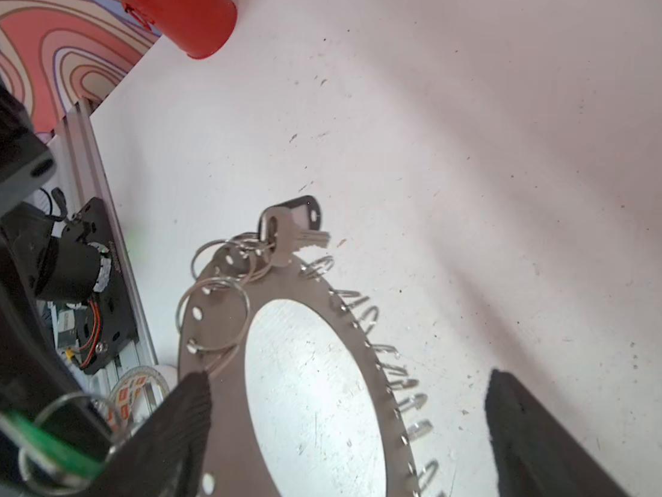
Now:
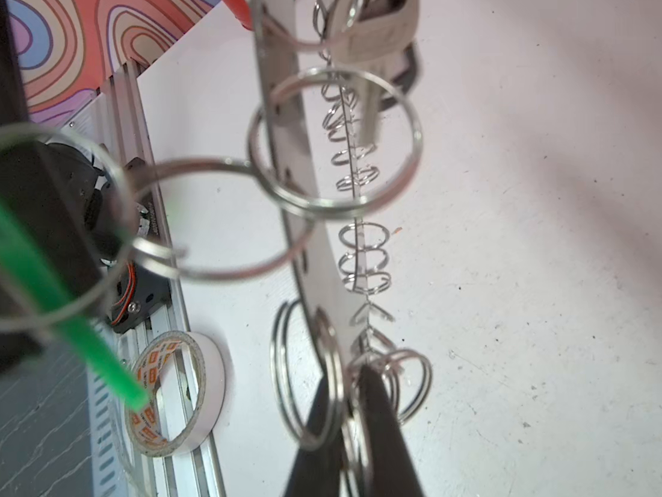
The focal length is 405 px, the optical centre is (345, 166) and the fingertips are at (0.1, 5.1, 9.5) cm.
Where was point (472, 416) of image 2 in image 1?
[417, 410]
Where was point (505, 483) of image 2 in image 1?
[450, 469]
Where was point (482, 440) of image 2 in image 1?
[427, 431]
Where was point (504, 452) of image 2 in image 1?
[447, 440]
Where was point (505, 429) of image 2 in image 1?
[446, 418]
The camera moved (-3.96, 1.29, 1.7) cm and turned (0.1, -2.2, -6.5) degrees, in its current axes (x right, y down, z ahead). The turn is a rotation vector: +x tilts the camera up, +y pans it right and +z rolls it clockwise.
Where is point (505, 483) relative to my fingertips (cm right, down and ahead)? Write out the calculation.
In image 1: (450, 469)
Lens distortion: small
Corrected for the turn = (450, 469) rotated by (-0.1, 2.2, 6.5) degrees = (431, 484)
Parallax in x = 431 - 505 = -74 px
Pixels from centre = 431 - 345 = 86 px
Depth = (focal length * move right - pixels from centre * move ahead) / parallax = (405 * (-3.96) - 86 * 1.7) / (-74) = (-1603.8 - 146.2) / (-74) = -1750 / (-74) = 23.6 cm
Right of the camera: about 9.4 cm
Down from the camera: about 17.3 cm
From the fingertips = (right, down, depth) - fingertips = (9.4, 17.3, 23.6) - (0.1, 5.1, 9.5) = (9.3, 12.2, 14.1) cm
Would closing now pinch that exact spot? no
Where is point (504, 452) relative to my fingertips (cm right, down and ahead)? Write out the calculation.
In image 1: (447, 440)
Lens distortion: small
Corrected for the turn = (447, 440) rotated by (-0.1, 2.2, 6.5) degrees = (432, 454)
Parallax in x = 432 - 504 = -72 px
Pixels from centre = 432 - 345 = 87 px
Depth = (focal length * move right - pixels from centre * move ahead) / parallax = (405 * (-3.96) - 87 * 1.7) / (-72) = (-1603.8 - 147.9) / (-72) = -1751.7 / (-72) = 24.3 cm
Right of the camera: about 9.6 cm
Down from the camera: about 16.1 cm
From the fingertips = (right, down, depth) - fingertips = (9.6, 16.1, 24.3) - (0.1, 5.1, 9.5) = (9.5, 11.0, 14.8) cm
Would closing now pinch that exact spot? no
